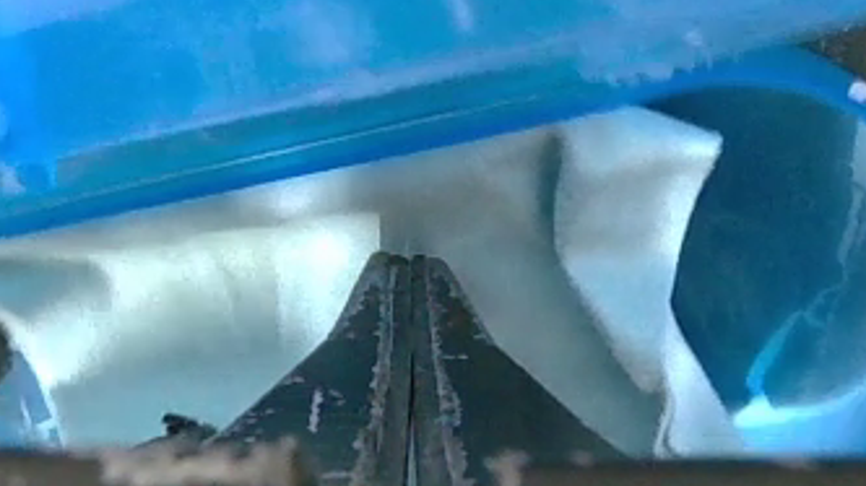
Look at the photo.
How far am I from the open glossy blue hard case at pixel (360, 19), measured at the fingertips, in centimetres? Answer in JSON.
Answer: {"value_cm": 7.3}
